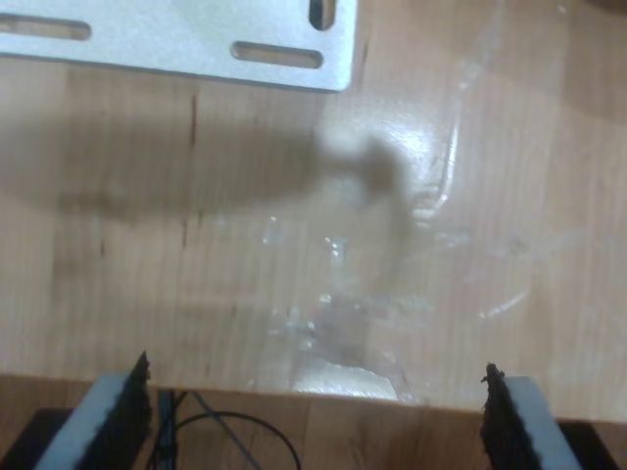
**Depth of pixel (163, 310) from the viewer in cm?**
21.4 cm.

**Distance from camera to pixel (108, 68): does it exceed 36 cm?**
No.

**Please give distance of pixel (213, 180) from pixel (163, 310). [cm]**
5.0 cm.

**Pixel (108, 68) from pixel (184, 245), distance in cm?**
6.5 cm.

